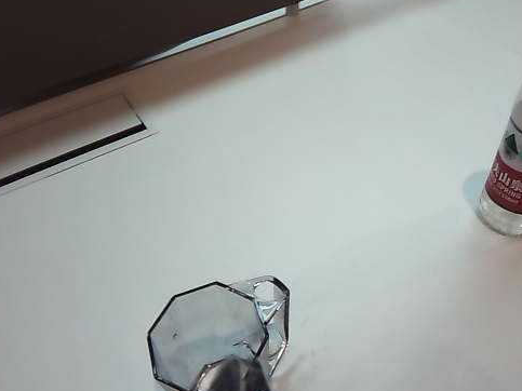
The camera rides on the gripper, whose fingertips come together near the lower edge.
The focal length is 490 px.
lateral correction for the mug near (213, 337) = Left.
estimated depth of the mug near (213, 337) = 0.39 m.
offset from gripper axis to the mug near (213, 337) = Left 0.06 m, then down 0.22 m.
